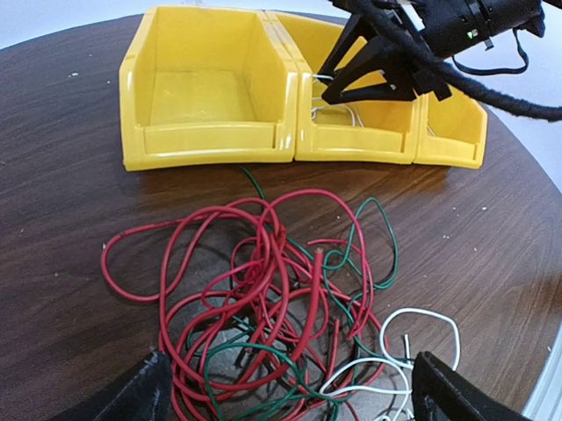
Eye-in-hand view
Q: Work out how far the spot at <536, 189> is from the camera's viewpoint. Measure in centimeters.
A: 39.3 cm
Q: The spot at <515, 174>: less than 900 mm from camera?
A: Yes
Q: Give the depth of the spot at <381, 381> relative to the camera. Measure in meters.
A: 0.166 m
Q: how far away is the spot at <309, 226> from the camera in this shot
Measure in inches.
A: 8.6 in
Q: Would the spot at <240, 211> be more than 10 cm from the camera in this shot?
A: Yes
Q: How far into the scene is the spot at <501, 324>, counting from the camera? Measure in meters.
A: 0.215 m
